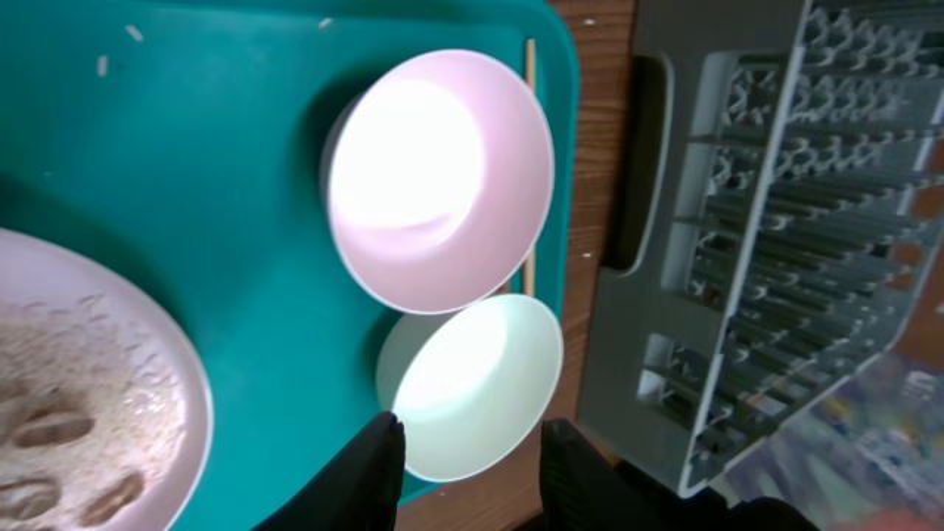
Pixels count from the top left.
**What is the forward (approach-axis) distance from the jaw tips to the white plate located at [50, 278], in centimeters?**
About 8.5 centimeters.

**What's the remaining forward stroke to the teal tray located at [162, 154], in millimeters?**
119 millimeters more.

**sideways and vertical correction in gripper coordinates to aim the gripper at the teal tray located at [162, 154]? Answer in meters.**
Aligning the claw with the teal tray located at [162, 154] in the end effector's frame takes 0.123 meters left and 0.029 meters up.

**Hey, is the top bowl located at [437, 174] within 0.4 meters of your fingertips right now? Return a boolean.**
true

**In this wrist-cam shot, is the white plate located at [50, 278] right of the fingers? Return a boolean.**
false

